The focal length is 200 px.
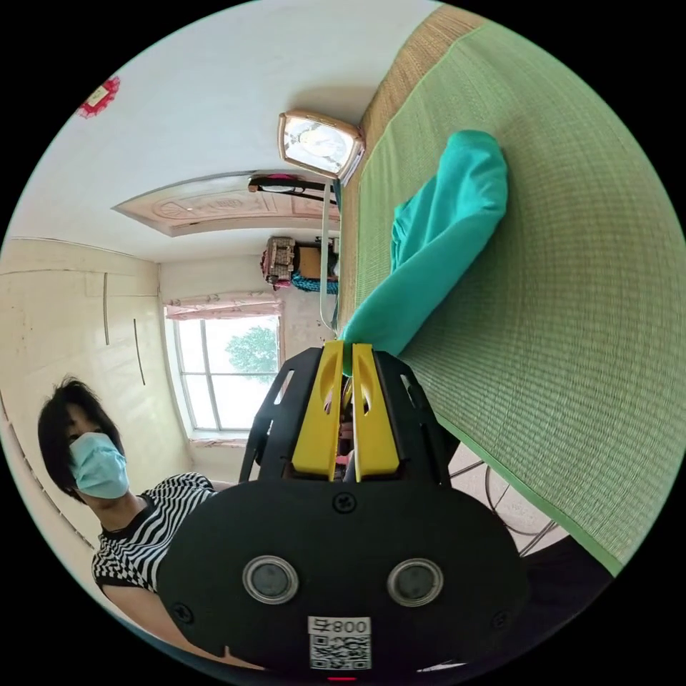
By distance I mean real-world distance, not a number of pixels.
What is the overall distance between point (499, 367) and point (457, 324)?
0.272ft

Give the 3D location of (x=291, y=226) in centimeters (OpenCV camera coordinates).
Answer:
(-53.9, -122.2, 175.3)

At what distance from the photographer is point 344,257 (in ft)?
2.826

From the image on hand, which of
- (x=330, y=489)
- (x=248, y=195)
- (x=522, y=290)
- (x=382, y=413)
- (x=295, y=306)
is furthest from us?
(x=295, y=306)

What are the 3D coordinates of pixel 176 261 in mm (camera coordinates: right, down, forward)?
(-2637, -1369, 2283)

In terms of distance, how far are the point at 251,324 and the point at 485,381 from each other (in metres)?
3.254

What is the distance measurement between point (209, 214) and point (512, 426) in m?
2.267

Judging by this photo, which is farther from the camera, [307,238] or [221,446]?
[221,446]

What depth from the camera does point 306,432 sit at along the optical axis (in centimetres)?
6.9

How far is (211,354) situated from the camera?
2.977m

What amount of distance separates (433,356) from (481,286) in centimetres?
12.9

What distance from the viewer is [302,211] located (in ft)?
5.163

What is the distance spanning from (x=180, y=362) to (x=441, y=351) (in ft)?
13.359

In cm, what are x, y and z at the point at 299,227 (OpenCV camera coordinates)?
(-46.2, -122.0, 177.4)

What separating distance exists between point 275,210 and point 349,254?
1297 millimetres

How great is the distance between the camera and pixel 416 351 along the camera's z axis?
33.3cm

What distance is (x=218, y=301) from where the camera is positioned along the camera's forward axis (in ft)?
8.477

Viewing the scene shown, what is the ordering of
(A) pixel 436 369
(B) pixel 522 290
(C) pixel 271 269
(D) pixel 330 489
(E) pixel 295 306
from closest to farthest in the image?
(D) pixel 330 489 → (B) pixel 522 290 → (A) pixel 436 369 → (C) pixel 271 269 → (E) pixel 295 306

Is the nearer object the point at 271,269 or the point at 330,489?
the point at 330,489

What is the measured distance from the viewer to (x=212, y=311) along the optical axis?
264.6 centimetres

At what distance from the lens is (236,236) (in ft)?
6.123

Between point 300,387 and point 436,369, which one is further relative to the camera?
point 436,369

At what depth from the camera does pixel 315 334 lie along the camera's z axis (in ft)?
10.172
